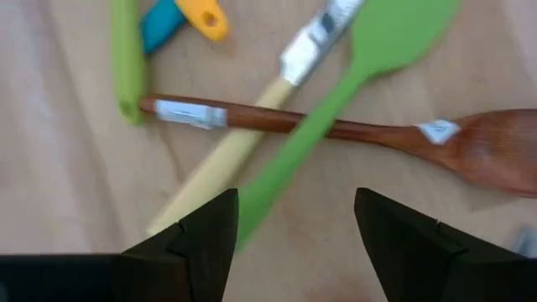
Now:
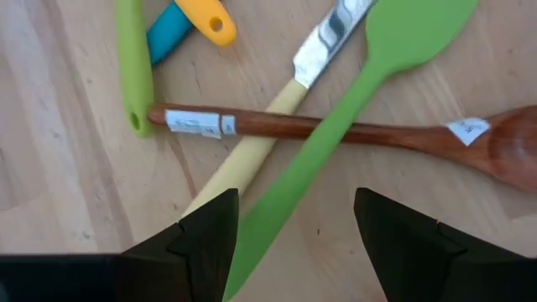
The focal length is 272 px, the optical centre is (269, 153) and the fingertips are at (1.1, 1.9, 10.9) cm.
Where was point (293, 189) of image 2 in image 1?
[278, 180]
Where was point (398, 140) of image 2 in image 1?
[375, 137]
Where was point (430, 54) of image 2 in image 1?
[409, 57]
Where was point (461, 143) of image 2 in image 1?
[431, 142]
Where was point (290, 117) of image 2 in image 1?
[277, 112]
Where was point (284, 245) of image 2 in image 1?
[267, 231]
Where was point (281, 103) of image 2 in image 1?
[268, 98]
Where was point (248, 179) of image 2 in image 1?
[236, 170]
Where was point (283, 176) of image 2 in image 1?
[268, 167]
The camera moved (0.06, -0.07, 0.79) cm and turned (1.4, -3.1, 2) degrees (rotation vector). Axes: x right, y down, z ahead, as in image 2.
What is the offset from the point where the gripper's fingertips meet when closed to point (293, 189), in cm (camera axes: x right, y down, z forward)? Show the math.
In image 1: (278, 180)
Lens distortion: small
Corrected for the turn = (278, 180) rotated by (-1.4, 3.1, -2) degrees = (294, 186)
Shift in y = 186 - 189 = -3 px, too small to triangulate
Estimated depth ≈ 11.8 cm
Right of the camera = (x - centre x) × depth / focal length = (293 - 269) × 11.8 / 272 = 1.0 cm
Down from the camera = (y - centre y) × depth / focal length = (189 - 153) × 11.8 / 272 = 1.6 cm
From the fingertips = (right, down, depth) - fingertips = (1.0, 1.6, 11.8) - (1.1, 1.9, 10.9) = (-0.1, -0.3, 0.9) cm
Would closing now pinch that exact spot? maybe
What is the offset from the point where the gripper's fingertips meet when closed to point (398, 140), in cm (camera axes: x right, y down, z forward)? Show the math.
In image 1: (375, 137)
Lens distortion: small
Corrected for the turn = (375, 137) rotated by (-1.4, 3.1, -2) degrees = (392, 139)
Shift in x = 392 - 398 = -6 px, too small to triangulate
Estimated depth ≈ 12.1 cm
Right of the camera = (x - centre x) × depth / focal length = (398 - 269) × 12.1 / 272 = 5.7 cm
Down from the camera = (y - centre y) × depth / focal length = (140 - 153) × 12.1 / 272 = -0.6 cm
From the fingertips = (right, down, depth) - fingertips = (5.7, -0.6, 12.1) - (1.1, 1.9, 10.9) = (4.6, -2.5, 1.2) cm
Would closing now pinch that exact spot? no
